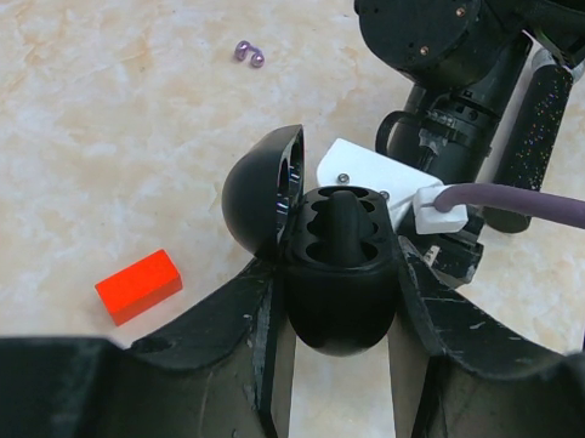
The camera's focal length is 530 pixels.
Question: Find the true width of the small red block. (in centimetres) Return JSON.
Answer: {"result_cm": 3.1}

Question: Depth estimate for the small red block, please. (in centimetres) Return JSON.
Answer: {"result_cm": 35.0}

